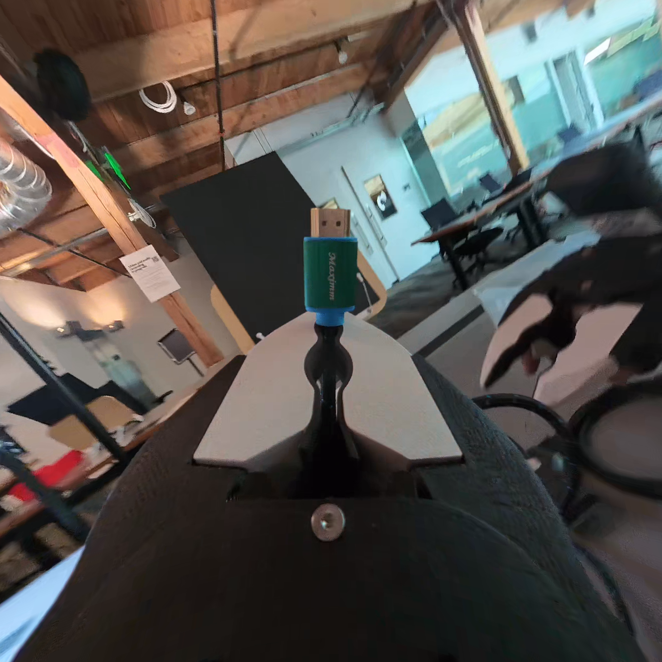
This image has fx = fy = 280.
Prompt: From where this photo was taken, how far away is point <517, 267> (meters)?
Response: 0.584 m

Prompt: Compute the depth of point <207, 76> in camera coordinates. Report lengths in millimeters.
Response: 3128 mm

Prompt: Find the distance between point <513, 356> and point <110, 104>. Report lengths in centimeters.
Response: 424.3 cm

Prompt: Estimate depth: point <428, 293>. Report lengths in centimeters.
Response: 372.4 cm

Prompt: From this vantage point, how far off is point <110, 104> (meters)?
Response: 2.834 m

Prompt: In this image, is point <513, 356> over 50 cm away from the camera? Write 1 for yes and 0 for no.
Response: 0

